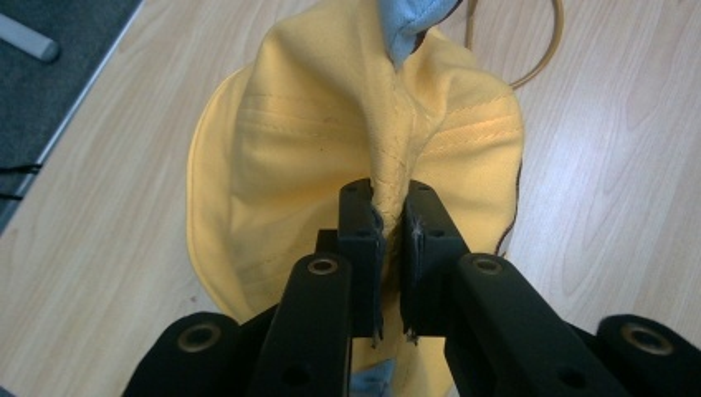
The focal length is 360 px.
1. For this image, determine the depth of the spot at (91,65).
Close to 108.4 cm.
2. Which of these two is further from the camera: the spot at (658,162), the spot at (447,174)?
the spot at (658,162)
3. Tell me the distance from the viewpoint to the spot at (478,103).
About 13.9 cm.
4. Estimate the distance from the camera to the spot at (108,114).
It's roughly 35.1 cm from the lens.
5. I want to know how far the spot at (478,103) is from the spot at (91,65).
That's roughly 131.4 cm.
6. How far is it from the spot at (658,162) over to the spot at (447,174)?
25.9 cm or so.
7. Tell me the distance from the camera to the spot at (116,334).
The camera is 30.9 cm from the spot at (116,334).
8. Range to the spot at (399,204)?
Roughly 9.6 cm from the viewpoint.
